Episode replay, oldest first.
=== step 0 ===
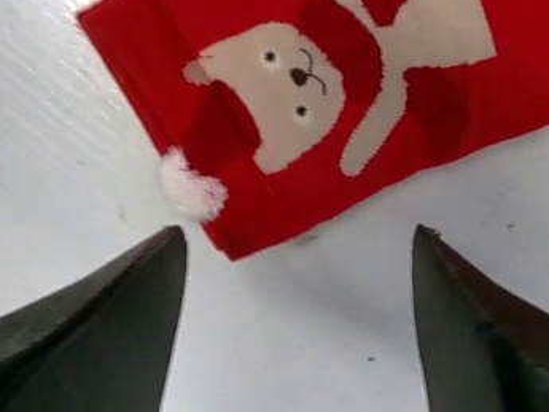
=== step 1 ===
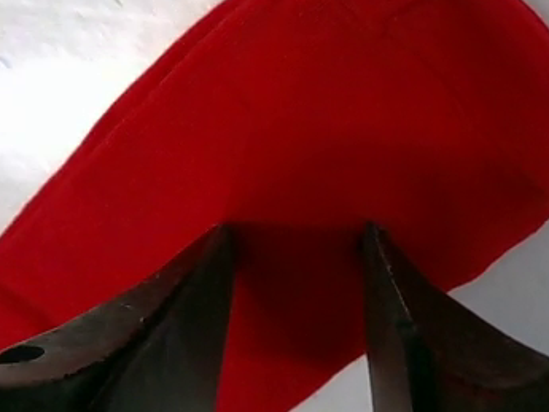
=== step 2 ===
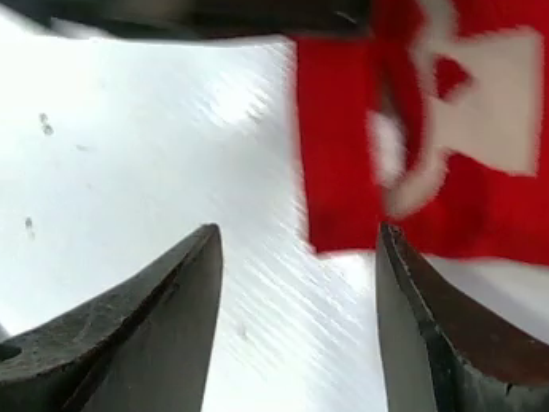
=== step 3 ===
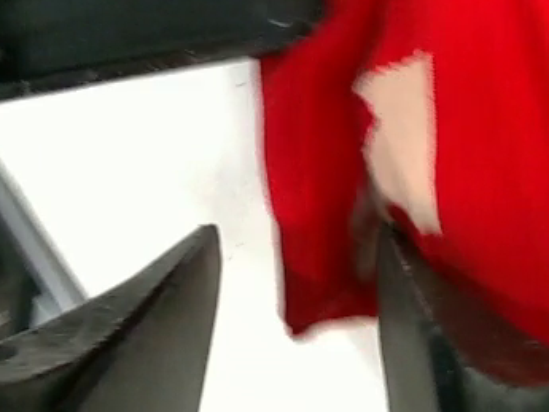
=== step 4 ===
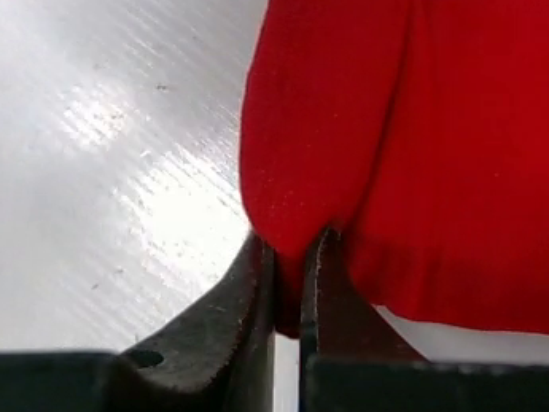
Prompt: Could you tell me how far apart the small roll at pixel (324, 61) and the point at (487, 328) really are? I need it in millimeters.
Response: about 74 mm

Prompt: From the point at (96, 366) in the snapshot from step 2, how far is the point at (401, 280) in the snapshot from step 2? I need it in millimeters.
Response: about 53 mm

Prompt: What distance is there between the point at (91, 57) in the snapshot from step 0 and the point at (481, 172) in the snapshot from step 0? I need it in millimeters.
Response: about 118 mm

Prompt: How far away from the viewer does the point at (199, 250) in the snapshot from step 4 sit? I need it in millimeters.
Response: about 169 mm

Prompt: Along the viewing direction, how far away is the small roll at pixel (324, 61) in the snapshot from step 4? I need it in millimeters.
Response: about 131 mm

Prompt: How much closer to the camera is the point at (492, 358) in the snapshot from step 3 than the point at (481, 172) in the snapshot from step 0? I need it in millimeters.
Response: 107 mm

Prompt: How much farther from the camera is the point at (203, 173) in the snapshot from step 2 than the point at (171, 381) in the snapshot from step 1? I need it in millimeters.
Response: 122 mm

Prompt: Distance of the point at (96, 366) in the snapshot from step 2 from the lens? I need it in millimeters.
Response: about 74 mm

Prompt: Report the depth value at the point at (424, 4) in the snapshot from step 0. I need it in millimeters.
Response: about 156 mm

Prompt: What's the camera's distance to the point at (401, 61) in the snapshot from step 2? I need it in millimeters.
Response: about 166 mm

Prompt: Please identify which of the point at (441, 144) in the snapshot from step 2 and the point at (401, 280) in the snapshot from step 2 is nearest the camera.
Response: the point at (401, 280) in the snapshot from step 2

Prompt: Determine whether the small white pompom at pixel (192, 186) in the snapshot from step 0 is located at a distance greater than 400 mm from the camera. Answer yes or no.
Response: no

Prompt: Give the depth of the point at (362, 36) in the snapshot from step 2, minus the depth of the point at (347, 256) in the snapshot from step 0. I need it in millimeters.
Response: -28 mm

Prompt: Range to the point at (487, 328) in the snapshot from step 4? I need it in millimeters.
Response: about 147 mm

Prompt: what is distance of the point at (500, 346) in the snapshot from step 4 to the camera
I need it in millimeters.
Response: about 150 mm

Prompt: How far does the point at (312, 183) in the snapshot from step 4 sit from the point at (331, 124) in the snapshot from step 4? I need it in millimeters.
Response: about 13 mm

